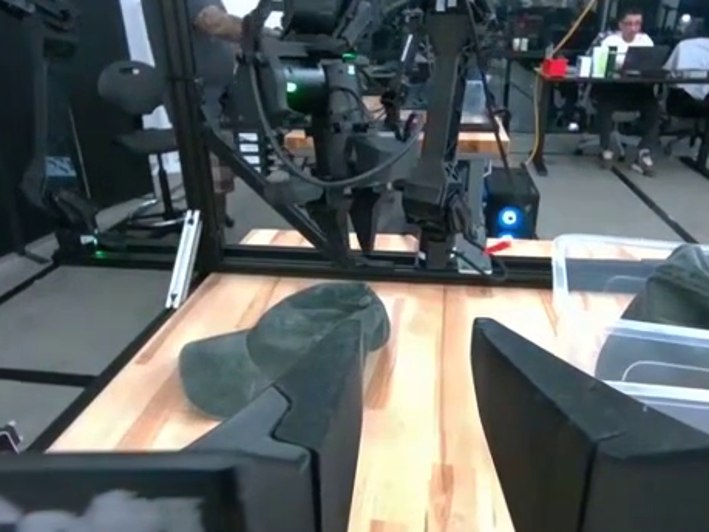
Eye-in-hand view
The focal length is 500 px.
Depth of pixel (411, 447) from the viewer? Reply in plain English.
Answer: Its depth is about 47.3 cm.
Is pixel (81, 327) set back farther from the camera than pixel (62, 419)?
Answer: Yes
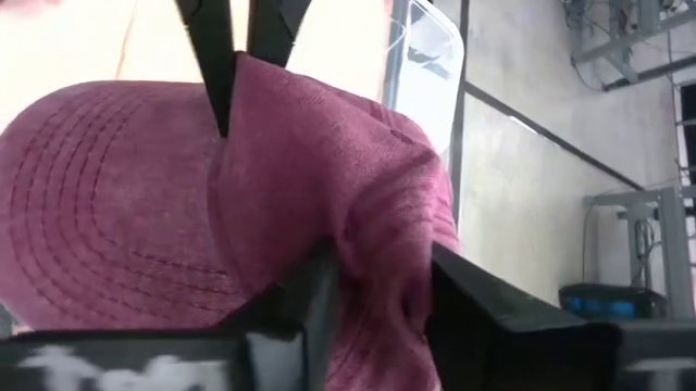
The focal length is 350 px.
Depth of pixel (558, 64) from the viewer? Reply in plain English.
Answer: Its depth is about 277.9 cm.
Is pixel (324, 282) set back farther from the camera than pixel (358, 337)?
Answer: No
